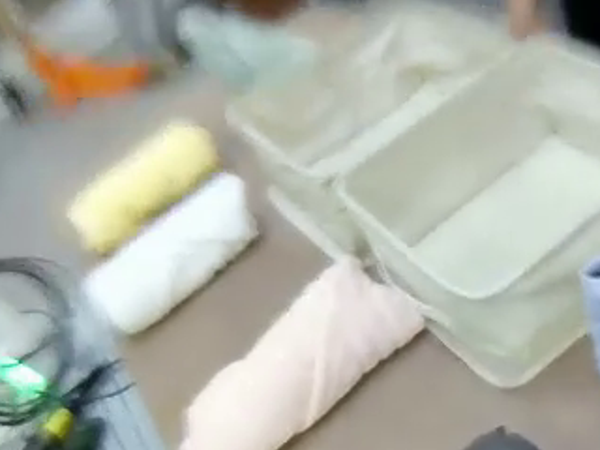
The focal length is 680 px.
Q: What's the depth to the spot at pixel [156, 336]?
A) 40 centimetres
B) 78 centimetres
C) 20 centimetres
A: B
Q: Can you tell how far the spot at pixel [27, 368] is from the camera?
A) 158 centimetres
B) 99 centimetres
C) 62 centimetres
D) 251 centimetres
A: B
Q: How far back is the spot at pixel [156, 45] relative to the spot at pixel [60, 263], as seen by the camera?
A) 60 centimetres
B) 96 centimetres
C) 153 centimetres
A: A
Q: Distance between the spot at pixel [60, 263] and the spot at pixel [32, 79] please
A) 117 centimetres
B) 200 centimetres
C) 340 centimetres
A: B
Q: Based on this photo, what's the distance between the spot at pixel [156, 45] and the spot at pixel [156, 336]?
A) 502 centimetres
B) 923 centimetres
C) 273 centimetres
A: C
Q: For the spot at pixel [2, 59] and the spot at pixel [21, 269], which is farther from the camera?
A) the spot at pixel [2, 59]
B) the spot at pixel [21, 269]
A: A
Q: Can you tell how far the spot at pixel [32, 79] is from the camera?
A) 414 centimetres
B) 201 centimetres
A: A
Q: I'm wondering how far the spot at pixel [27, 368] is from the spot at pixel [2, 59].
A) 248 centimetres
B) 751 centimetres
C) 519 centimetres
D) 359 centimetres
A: D
